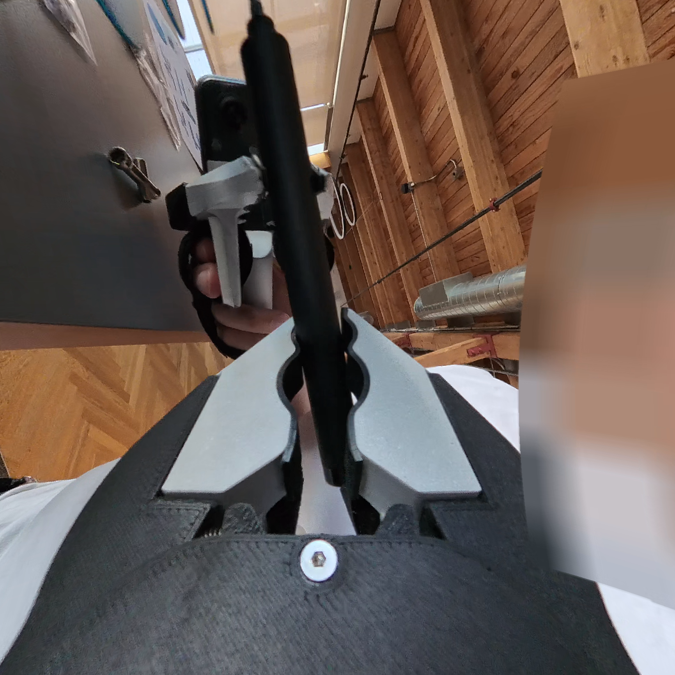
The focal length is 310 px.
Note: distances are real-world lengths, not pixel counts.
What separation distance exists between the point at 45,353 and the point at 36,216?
1834 millimetres

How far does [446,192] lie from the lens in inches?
160.00

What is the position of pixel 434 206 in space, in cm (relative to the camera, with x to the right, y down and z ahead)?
(129.0, -172.8, 424.3)

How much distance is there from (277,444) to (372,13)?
539.2 centimetres

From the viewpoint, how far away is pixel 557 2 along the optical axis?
217.8cm

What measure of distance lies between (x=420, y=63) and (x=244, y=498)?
200.32 inches

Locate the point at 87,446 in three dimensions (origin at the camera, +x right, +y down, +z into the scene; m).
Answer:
(-1.232, 0.537, 1.500)

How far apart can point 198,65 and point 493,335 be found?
4.974 m

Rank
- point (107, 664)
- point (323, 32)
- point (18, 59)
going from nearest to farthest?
1. point (107, 664)
2. point (18, 59)
3. point (323, 32)

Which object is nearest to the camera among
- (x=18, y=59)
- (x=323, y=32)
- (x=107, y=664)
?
(x=107, y=664)

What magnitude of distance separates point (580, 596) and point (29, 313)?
14.3cm

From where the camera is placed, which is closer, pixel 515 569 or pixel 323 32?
pixel 515 569

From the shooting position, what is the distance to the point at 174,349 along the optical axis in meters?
2.871

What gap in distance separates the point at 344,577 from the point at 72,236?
14.8cm

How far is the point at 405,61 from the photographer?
13.521 feet

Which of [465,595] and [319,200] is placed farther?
[319,200]

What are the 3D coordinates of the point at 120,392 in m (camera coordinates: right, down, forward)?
(-1.339, 0.340, 1.893)

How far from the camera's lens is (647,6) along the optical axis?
1767 millimetres

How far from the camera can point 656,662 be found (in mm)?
163

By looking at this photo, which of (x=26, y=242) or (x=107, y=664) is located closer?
(x=107, y=664)

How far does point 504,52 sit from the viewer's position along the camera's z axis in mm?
2682

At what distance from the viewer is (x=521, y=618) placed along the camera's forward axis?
0.145ft

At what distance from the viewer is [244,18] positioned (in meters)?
3.573
